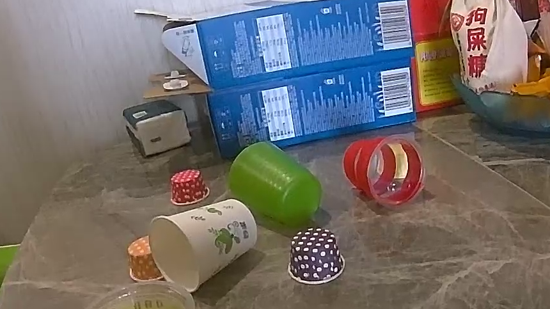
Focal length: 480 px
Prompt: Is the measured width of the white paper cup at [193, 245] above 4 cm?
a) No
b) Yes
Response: b

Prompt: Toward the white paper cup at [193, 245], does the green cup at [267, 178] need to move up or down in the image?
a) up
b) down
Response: b

